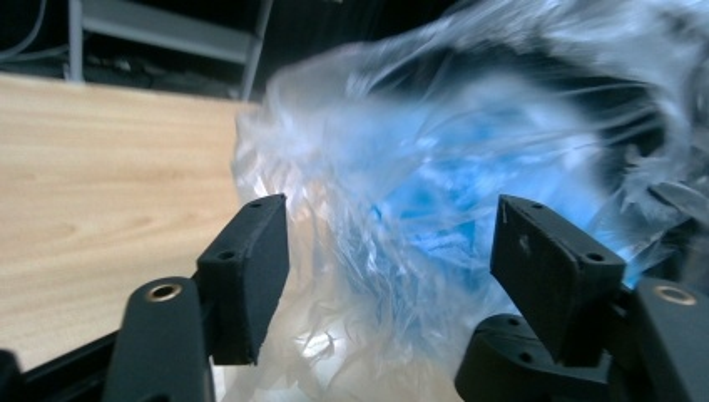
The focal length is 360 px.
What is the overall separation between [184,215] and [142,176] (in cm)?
6.0

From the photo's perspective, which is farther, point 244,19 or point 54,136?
point 244,19

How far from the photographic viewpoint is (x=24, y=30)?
1.483 metres

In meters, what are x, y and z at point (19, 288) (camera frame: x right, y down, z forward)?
(-0.200, 0.052, 0.215)

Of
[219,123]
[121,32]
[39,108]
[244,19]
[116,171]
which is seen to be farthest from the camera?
[244,19]

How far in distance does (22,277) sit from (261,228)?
0.766 feet

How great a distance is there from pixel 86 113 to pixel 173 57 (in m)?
1.869

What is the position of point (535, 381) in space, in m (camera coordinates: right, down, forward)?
(0.037, 0.037, 0.074)

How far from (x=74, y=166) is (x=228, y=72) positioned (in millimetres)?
2006

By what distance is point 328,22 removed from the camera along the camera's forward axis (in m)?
2.173

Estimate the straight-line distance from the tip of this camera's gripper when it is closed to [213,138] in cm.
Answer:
37.5

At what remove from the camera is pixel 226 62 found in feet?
6.786

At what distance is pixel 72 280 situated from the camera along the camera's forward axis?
231 millimetres

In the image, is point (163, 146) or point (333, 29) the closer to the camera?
point (163, 146)

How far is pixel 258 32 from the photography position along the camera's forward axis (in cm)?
181.9

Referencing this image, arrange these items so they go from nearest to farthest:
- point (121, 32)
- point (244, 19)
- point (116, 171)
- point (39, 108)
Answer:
1. point (116, 171)
2. point (39, 108)
3. point (121, 32)
4. point (244, 19)

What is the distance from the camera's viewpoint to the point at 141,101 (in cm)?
43.2

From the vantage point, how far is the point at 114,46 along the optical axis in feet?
5.900

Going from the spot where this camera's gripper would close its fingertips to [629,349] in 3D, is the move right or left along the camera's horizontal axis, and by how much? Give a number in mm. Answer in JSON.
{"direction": "right", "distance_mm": 36}

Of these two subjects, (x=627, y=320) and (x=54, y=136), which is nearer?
(x=627, y=320)

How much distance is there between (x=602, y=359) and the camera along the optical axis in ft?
0.229

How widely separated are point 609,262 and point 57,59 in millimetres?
2110

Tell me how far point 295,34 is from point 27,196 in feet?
6.915

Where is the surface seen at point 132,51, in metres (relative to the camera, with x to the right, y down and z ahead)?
(-1.141, -0.773, 1.851)

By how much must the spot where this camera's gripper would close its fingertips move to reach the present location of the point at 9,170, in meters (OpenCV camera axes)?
(-0.277, -0.032, 0.165)

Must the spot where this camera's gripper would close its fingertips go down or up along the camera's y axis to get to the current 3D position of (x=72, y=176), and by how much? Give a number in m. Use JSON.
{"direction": "up", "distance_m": 0.028}

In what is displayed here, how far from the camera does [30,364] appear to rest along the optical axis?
0.188m
